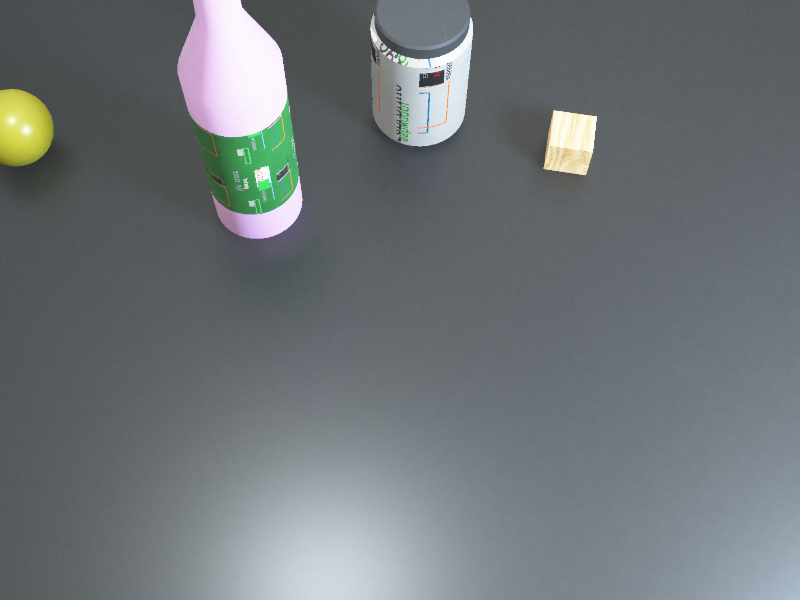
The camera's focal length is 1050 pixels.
What's the camera depth reading for the jar at 420,68, in centimetres? Number only.
84.9

What is the depth value of the block at 570,142, in centimetres? Number only.
91.0

How much distance separates the camera from point 633,5, in centimetres? Number only.
103.0

distance from camera to point 208,159, in centimetres? Number only.
81.9

Given 50 centimetres, is point 579,154 nearer the camera than that?
no

